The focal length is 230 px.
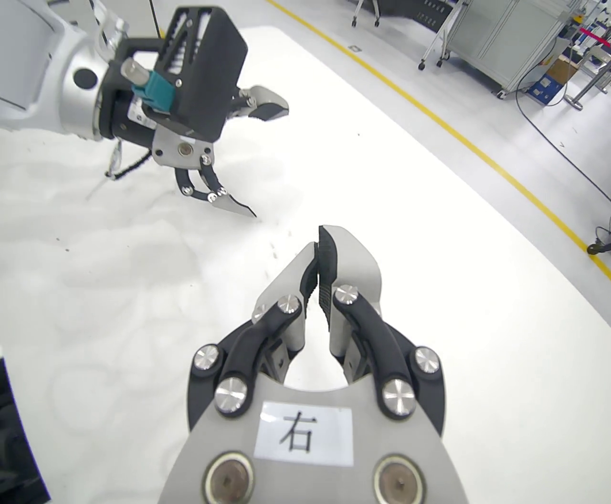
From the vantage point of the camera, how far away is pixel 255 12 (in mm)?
2419

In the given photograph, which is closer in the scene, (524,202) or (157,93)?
(157,93)

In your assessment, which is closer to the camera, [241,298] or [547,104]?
[241,298]

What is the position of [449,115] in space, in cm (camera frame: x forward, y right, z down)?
(194.1, 119.5, -106.2)

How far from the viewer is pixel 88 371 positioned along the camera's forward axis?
0.184 m

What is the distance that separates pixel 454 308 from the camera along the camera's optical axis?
261 mm

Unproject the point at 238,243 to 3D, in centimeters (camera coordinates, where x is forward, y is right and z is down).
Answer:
(26.0, -8.4, 0.6)

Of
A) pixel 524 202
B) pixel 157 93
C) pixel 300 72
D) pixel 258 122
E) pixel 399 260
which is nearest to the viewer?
pixel 157 93

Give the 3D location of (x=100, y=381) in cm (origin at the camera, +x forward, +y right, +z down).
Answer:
(18.3, -19.1, 13.0)

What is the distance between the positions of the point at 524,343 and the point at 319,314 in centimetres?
24.4

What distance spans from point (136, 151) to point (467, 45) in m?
3.525

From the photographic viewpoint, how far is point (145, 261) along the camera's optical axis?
0.236 m

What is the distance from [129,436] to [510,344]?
1.293 feet

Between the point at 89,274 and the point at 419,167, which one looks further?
the point at 419,167

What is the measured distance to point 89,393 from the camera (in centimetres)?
17.7

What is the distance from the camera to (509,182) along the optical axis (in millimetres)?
1625

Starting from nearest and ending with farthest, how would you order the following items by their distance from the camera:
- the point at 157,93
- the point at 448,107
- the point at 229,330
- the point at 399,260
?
the point at 157,93
the point at 229,330
the point at 399,260
the point at 448,107

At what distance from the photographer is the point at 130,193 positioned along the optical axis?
271mm

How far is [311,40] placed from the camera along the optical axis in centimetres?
224.3

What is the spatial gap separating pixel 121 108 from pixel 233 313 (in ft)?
0.660

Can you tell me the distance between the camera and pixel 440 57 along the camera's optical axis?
2449 mm

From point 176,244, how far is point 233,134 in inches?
7.45

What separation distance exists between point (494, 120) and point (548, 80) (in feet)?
4.762
